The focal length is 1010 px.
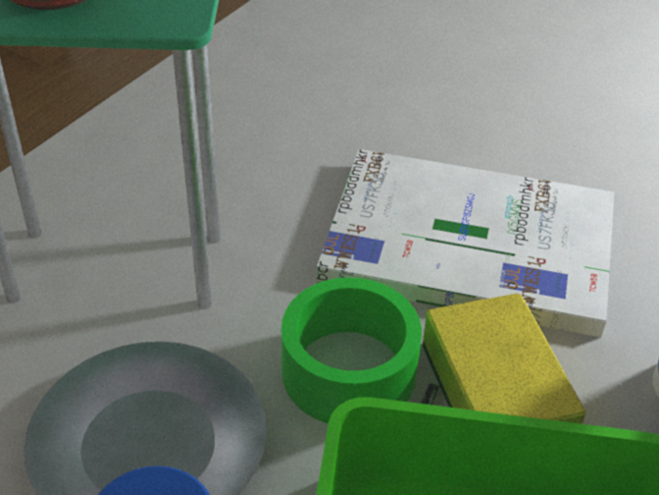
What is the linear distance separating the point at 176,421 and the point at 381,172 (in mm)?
294

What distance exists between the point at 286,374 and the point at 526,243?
232 millimetres

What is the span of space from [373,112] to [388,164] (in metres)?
0.10

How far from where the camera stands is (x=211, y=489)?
643 mm

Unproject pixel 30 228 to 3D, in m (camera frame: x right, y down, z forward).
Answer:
(-0.242, -0.015, 0.814)

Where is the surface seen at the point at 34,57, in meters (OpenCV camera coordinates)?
(-0.698, -0.449, 2.382)

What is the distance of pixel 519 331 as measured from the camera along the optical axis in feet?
2.33

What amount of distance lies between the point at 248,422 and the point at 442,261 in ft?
0.69

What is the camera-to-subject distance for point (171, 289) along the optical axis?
784 millimetres

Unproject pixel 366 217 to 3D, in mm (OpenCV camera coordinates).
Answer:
(30, -24, 822)

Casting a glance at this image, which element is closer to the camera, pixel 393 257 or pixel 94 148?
pixel 393 257

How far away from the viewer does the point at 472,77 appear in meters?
1.00

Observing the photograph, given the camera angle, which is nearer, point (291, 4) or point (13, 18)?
point (13, 18)

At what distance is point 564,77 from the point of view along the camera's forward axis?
1.00 meters

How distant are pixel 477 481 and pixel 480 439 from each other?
1.80 inches

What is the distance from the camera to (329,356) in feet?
2.43

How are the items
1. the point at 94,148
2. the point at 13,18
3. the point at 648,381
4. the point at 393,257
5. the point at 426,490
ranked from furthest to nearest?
1. the point at 94,148
2. the point at 393,257
3. the point at 648,381
4. the point at 426,490
5. the point at 13,18

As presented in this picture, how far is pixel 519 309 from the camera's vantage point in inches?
28.52

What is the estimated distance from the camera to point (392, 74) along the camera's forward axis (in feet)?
3.29

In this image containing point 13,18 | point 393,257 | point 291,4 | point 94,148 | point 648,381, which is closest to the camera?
point 13,18

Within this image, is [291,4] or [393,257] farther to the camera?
[291,4]

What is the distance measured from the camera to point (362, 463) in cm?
65.5

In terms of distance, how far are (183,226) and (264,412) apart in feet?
0.67
